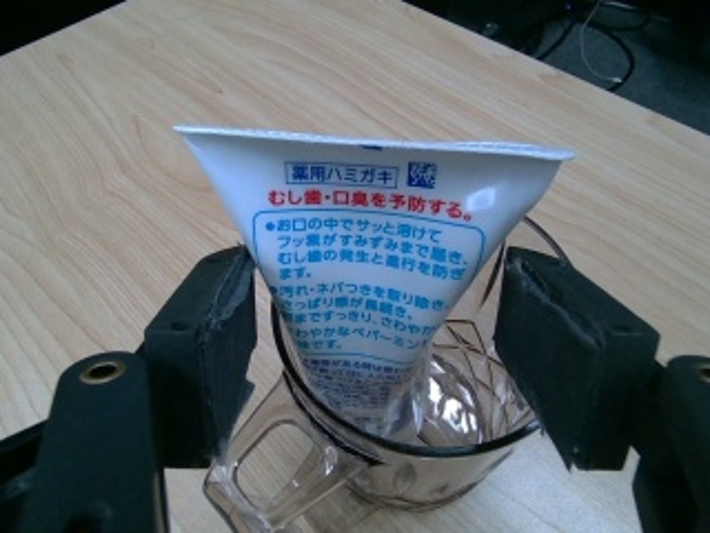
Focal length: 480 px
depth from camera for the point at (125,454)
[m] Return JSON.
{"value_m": 0.054}
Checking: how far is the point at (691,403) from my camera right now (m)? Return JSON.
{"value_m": 0.064}
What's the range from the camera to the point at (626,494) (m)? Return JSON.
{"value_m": 0.186}
